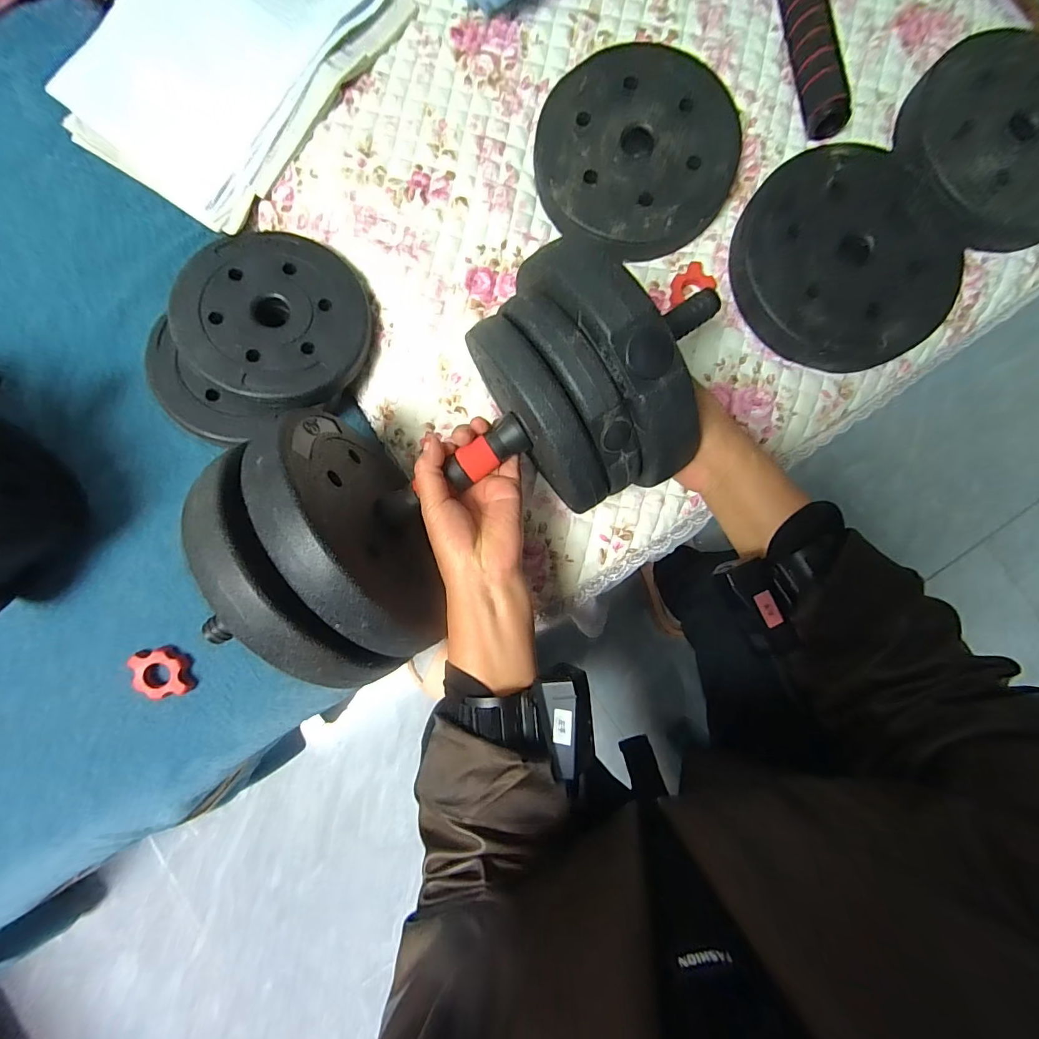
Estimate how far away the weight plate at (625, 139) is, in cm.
45.2
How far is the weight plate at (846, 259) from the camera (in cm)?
44.2
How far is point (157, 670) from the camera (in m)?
0.40
